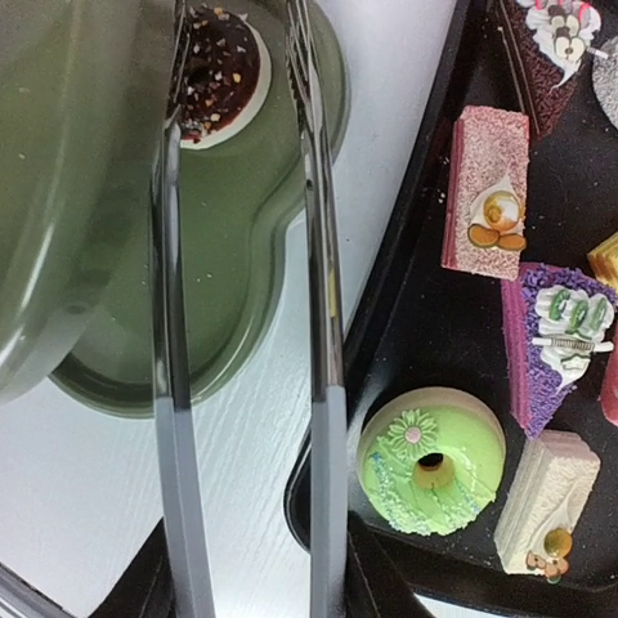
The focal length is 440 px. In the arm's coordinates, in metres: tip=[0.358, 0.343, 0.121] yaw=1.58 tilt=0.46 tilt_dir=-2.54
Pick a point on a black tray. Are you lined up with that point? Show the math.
Black tray: pixel (425, 328)
Going straight down, the gripper lands at: (261, 535)
Offset right in the picture: about 0.045 m
Offset up in the picture: about 0.034 m
Picture right, in the arm's axes = (cos(yaw), sin(yaw)) = (cos(1.58), sin(1.58)) = (-0.009, 1.000)
Picture up, in the arm's axes = (-sin(yaw), cos(yaw)) = (-1.000, -0.009)
Move = offset right * picture right + offset up * picture up = 0.045 * (-0.009, 1.000) + 0.034 * (-1.000, -0.009) = (-0.034, 0.045) m
Target = tip + move = (0.358, 0.343) + (-0.034, 0.045) = (0.324, 0.388) m
Length of the move = sqrt((-0.034)^2 + 0.045^2) = 0.056 m
Lined up (within 0.02 m)? 0.056 >= 0.02, so no
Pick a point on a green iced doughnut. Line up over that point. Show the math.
Green iced doughnut: pixel (431, 449)
Going straight down, the gripper lands at: (261, 535)
Offset right in the picture: about 0.048 m
Offset up in the picture: about -0.013 m, ignoring height (the point only appears above the landing spot because of the viewpoint)
Picture right, in the arm's axes = (cos(yaw), sin(yaw)) = (cos(1.58), sin(1.58)) = (-0.009, 1.000)
Picture up, in the arm's axes = (-sin(yaw), cos(yaw)) = (-1.000, -0.009)
Move = offset right * picture right + offset up * picture up = 0.048 * (-0.009, 1.000) + (-0.013) * (-1.000, -0.009) = (0.013, 0.048) m
Target = tip + move = (0.358, 0.343) + (0.013, 0.048) = (0.371, 0.391) m
Length of the move = sqrt(0.013^2 + 0.048^2) = 0.050 m
Lined up to begin with (within 0.02 m)? 0.050 >= 0.02, so no
